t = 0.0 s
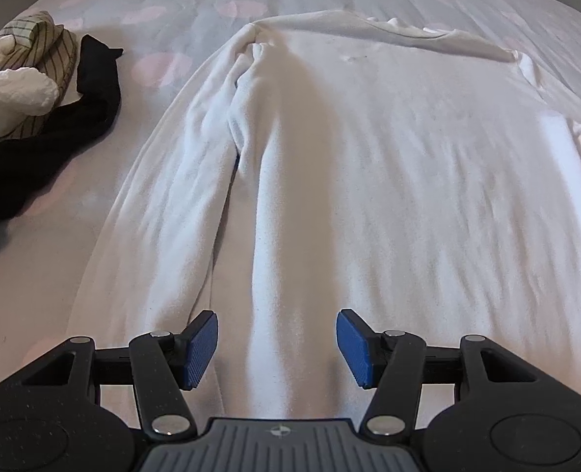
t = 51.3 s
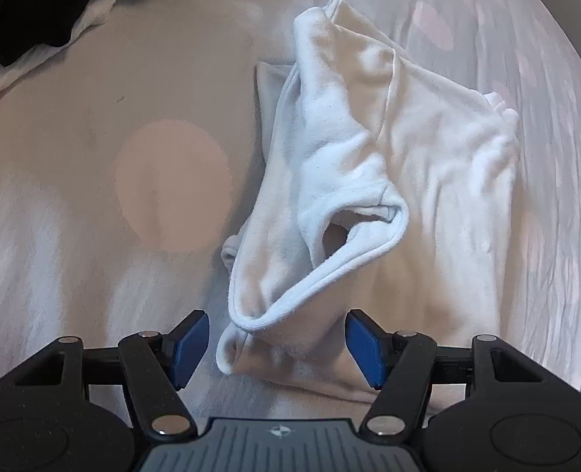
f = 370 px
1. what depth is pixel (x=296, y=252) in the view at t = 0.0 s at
Estimated at 0.23 m.
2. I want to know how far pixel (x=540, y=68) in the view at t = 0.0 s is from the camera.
I'd say 0.43 m.
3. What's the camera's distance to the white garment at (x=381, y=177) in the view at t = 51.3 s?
Close to 0.16 m.
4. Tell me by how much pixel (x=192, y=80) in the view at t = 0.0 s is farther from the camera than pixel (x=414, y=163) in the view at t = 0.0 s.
Pixel (x=192, y=80) in the view at t = 0.0 s is farther by 0.06 m.
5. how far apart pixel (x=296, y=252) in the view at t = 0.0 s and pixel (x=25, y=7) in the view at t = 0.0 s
Around 2.04 m.
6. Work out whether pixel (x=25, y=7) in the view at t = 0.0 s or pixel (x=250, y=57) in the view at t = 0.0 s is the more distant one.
Pixel (x=25, y=7) in the view at t = 0.0 s is farther.
